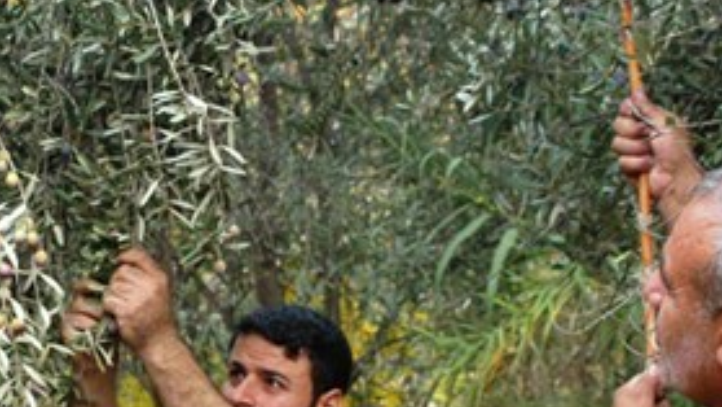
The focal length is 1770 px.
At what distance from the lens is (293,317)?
341cm

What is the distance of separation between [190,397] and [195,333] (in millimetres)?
2858

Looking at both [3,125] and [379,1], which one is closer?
[3,125]

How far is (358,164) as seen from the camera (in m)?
5.19

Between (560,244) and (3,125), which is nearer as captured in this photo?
(3,125)

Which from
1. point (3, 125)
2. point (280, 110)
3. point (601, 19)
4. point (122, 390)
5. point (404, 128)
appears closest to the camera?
point (3, 125)

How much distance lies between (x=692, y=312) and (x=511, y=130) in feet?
3.77

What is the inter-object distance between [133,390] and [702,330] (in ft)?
14.8

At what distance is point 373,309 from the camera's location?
19.0 ft

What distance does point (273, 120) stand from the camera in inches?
206

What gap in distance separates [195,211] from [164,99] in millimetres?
169

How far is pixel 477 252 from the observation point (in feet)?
13.4

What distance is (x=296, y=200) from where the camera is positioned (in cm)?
524

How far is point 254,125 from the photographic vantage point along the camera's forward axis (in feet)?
16.9

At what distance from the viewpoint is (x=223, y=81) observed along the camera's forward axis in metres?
2.58

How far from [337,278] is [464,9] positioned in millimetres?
1784

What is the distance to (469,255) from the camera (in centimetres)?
408

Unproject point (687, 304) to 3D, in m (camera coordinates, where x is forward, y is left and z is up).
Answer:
(2.31, -0.42, -0.13)

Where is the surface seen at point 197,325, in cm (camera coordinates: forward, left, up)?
(571, 53, -39)

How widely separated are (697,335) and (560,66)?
106cm

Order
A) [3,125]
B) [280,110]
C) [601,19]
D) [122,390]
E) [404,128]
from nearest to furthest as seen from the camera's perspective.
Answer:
[3,125], [601,19], [404,128], [280,110], [122,390]

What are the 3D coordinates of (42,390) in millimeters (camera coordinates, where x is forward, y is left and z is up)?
(2285, 415, -243)

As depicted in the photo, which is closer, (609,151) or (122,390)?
(609,151)
